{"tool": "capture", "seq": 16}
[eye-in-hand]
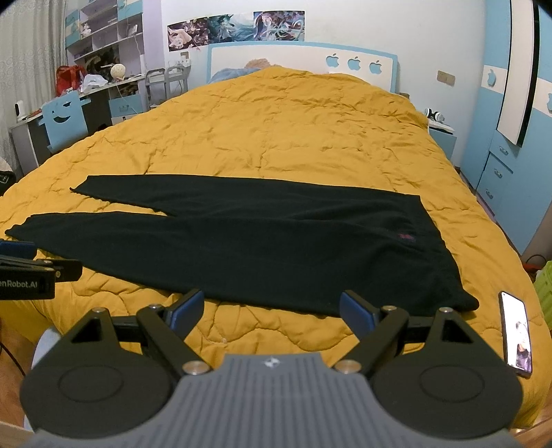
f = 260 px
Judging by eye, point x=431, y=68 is 4.9ft from the camera.
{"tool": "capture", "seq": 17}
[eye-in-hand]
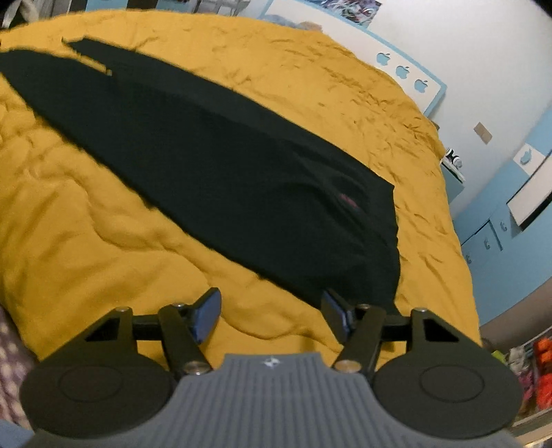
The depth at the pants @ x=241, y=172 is 0.8ft.
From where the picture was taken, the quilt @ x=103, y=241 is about 0.5ft away.
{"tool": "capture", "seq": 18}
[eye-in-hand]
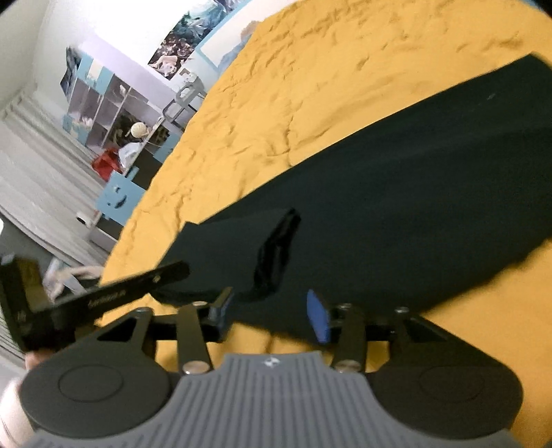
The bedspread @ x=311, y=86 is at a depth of 1.7ft.
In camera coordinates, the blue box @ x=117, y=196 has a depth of 6.0ft.
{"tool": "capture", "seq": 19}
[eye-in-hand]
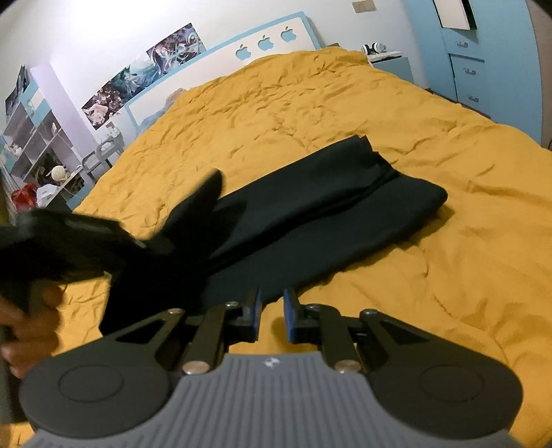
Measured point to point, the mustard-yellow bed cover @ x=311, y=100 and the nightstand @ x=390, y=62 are 3.2ft apart.
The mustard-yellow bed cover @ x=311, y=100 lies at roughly 2.3ft from the camera.
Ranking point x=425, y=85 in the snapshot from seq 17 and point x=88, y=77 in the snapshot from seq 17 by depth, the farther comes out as point x=425, y=85 in the snapshot from seq 17.
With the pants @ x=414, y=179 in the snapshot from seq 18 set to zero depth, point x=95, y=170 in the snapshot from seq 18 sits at 7.1ft.
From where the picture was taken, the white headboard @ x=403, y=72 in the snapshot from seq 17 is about 4.8ft away.
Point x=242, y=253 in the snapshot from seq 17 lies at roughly 0.6ft from the camera.
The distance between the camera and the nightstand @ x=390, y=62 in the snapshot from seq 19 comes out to 3.9ft.
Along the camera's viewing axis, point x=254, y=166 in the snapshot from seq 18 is 1.5ft out.
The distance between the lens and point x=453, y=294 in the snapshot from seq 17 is 1.0ft.
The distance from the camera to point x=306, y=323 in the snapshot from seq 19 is 0.3ft.
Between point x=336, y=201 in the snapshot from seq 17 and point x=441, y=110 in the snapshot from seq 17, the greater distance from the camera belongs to point x=441, y=110 in the snapshot from seq 17.
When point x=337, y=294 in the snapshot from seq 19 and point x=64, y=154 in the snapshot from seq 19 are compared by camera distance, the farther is point x=64, y=154 in the snapshot from seq 19.
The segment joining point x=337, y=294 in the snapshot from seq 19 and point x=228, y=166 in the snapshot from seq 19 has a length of 1.4ft.
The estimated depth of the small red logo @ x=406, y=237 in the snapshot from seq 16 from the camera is 1.3ft.
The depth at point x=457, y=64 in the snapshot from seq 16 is 4.5ft.
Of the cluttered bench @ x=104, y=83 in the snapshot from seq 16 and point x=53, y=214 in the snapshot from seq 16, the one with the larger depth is the cluttered bench @ x=104, y=83 in the snapshot from seq 16.
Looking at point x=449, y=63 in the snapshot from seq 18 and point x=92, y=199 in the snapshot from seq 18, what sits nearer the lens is point x=449, y=63 in the snapshot from seq 18.
